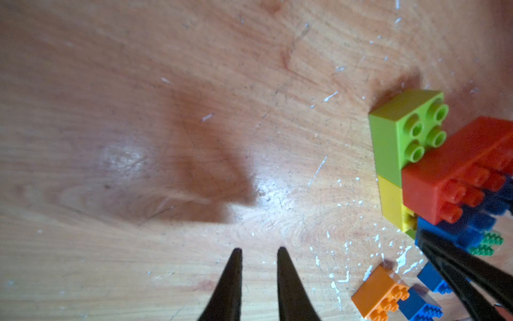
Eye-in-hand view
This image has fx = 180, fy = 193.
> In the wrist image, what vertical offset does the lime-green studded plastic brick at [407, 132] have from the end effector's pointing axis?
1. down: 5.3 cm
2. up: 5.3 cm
2. up: 5.3 cm
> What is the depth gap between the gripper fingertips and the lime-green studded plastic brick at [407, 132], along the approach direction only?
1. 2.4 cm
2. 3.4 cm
2. 3.4 cm
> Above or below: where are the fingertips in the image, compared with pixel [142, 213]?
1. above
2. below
2. below
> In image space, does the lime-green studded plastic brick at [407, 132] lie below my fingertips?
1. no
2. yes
1. no
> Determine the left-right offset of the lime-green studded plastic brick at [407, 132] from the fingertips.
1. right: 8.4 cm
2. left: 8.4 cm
1. right: 8.4 cm
